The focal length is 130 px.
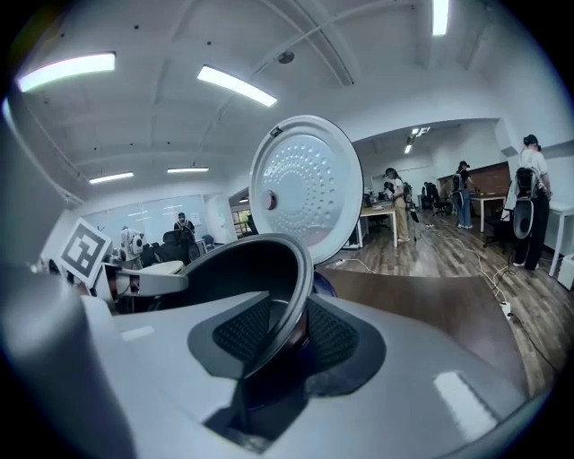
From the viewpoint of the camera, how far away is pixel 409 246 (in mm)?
2068

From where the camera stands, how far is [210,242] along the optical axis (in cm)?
450.6

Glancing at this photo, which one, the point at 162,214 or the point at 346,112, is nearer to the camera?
the point at 346,112

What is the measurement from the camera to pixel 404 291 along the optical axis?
0.34 m

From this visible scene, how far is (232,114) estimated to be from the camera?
8.546ft

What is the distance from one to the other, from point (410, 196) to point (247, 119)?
4.16 metres

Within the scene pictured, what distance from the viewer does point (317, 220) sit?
220 mm

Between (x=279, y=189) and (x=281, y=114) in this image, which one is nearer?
(x=279, y=189)

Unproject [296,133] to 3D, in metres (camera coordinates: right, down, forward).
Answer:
(0.013, -0.164, 0.208)

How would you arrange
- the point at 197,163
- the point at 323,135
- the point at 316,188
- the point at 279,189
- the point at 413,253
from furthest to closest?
the point at 197,163
the point at 413,253
the point at 279,189
the point at 316,188
the point at 323,135

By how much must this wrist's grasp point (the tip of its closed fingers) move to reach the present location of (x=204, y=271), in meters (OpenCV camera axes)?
(-0.147, 0.026, 0.112)

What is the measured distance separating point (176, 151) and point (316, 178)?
494.1 cm

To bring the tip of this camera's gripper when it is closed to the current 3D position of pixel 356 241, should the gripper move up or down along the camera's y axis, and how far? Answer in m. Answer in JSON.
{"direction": "down", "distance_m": 0.233}

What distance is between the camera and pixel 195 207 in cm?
456.6

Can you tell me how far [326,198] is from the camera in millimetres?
201

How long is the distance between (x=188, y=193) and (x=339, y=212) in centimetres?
573.7

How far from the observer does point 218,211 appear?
17.285 feet

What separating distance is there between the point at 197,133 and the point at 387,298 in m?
4.74

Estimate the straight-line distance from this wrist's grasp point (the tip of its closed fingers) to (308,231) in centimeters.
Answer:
14.4

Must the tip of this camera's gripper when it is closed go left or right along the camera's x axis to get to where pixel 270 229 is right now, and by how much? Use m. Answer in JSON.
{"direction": "left", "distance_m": 0.036}

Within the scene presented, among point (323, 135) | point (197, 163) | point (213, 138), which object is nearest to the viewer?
point (323, 135)

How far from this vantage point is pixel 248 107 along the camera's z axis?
2.49 meters

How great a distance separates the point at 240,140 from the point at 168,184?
9.781 feet

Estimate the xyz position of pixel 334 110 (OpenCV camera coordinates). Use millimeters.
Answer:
(908, -2363, 2180)

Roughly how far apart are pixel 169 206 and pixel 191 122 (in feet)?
9.68

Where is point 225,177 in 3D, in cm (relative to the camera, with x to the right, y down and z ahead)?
(-267.1, -214.0, 526.5)

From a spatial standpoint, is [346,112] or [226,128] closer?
[346,112]
